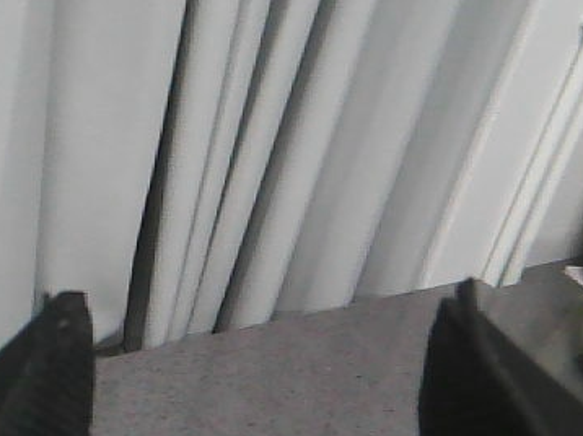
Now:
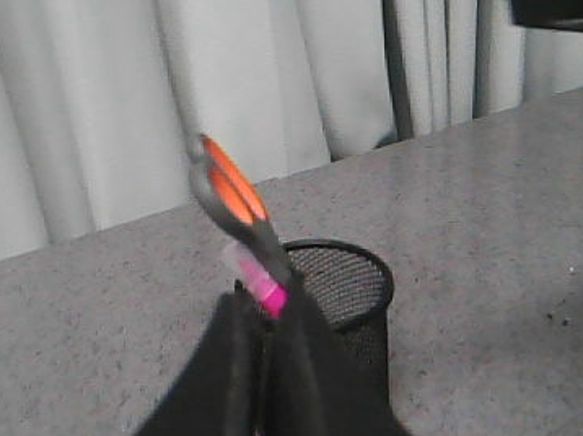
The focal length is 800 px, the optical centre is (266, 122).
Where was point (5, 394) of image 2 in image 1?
out of view
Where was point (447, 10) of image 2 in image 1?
[219, 211]
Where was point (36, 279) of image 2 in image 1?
out of view
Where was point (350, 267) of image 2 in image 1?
out of view
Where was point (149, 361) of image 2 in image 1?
out of view
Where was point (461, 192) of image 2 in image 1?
out of view
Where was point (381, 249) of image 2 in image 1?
out of view
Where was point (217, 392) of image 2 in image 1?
on the gripper
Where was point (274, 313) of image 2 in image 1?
on the gripper
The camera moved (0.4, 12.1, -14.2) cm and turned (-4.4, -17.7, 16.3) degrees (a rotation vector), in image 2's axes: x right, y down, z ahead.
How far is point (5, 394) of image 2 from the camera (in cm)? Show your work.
Same point in image 1: out of view, so can't triangulate
Depth by eye ≈ 52.2 cm
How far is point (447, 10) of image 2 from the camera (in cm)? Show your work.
Same point in image 1: (219, 211)
Lens distortion: small
Without the rotation = (219, 211) rotated by (4.4, 17.7, -16.3) degrees = (486, 126)
Disparity in y = 126 - 10 = 116 px
Pixels from centre = 126 - 122 = 4 px
Depth = (focal length × move down - pixels from centre × move ahead) / disparity = (800 × 12.1 - 4 × (-14.2)) / 116 = (9680 - (-56.8)) / 116 = 9736.8 / 116 = 83.9 cm
